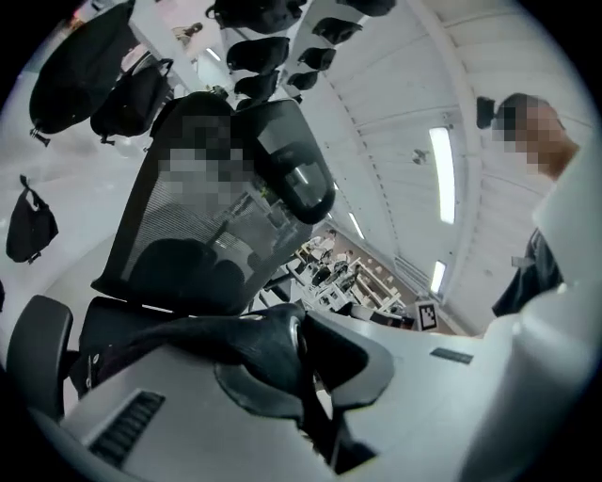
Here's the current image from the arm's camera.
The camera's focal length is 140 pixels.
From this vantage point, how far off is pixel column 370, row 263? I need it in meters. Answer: 4.616 m.
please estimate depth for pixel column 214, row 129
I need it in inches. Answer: 8.0 in.
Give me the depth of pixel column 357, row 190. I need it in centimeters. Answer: 374.9 cm.
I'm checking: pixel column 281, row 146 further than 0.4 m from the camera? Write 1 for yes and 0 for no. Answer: 0
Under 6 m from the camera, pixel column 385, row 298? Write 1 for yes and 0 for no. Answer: 1
